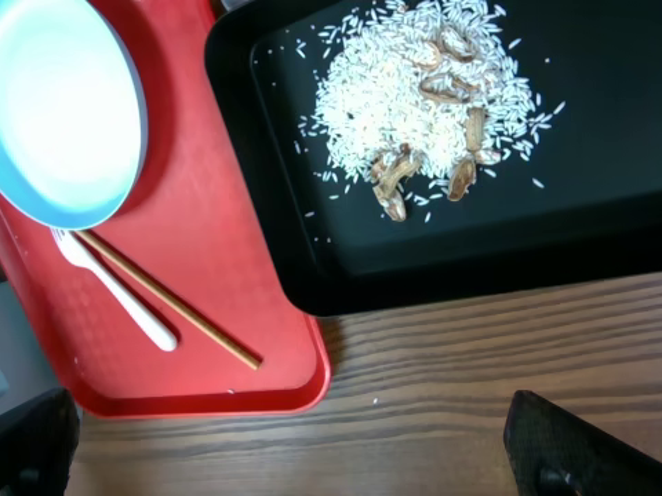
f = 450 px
Operator: How far apart, point to point, are point [453, 383] and point [553, 394], in millimetres?
Robot: 62 millimeters.
Operator: Would point [235, 218] be more than 200 millimeters from the camera in this shot?
Robot: Yes.
Operator: Please tell me the depth of point [654, 90] as seen from the camera. [millimetres]
Robot: 232 millimeters.
Operator: What's the depth to point [553, 212], in millimetres?
Robot: 264 millimeters.
